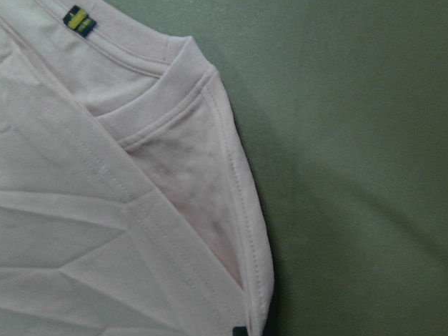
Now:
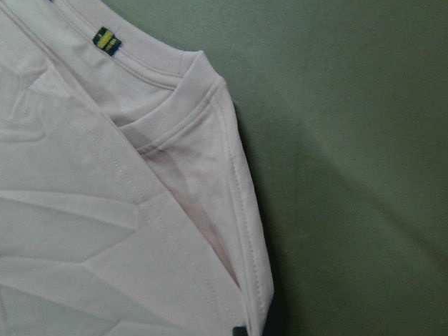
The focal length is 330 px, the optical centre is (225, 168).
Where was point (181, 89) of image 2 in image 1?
[168, 77]
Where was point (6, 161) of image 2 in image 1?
out of view
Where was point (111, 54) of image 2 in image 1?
[85, 36]
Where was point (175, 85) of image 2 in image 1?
[160, 72]
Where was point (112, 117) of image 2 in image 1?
[87, 107]
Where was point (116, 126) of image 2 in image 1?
[93, 116]
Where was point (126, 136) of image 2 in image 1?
[105, 129]
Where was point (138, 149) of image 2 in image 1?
[119, 143]
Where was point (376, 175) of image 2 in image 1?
[381, 171]
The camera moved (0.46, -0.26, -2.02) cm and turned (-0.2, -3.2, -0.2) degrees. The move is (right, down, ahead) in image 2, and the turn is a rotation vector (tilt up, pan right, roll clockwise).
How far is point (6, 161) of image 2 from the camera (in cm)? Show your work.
Same point in image 1: out of view, so can't triangulate
Depth by eye ~ 21.0 cm
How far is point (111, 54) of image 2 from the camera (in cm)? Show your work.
Same point in image 1: (85, 36)
Lens distortion: small
Without the rotation = (85, 36) rotated by (0.2, 3.2, 0.2) degrees = (107, 37)
Shift in y = 37 - 54 = -17 px
Pixels from centre = 37 - 168 = -131 px
Depth = (focal length * move down - pixels from centre * move ahead) / shift = (330 * (-0.26) - (-131) * (-2.02)) / (-17) = (-85.8 - 264.62) / (-17) = -350.42 / (-17) = 20.6 cm
